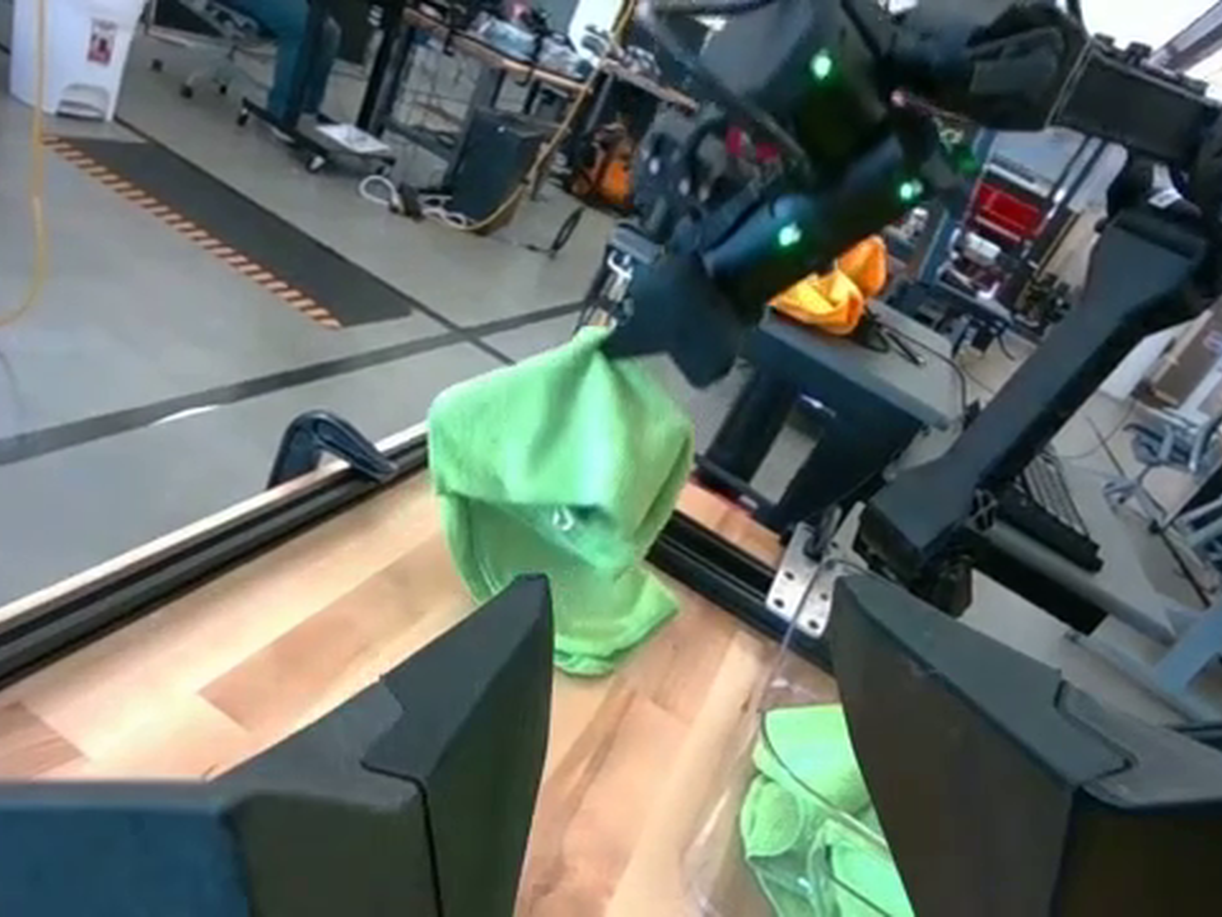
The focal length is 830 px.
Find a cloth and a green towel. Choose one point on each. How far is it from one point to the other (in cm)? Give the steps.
Cloth: at (808, 829), depth ≈ 38.4 cm
Green towel: at (558, 436), depth ≈ 47.2 cm
Gap in the image plane ≈ 22.3 cm
Depth gap = 47.2 − 38.4 = 8.8 cm
Total distance = √(gap in the image plane² + depth gap²) = √(22.3² + 8.8²) = 24.0 cm
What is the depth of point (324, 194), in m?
3.93
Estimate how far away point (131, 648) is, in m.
0.40
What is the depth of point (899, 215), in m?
0.40
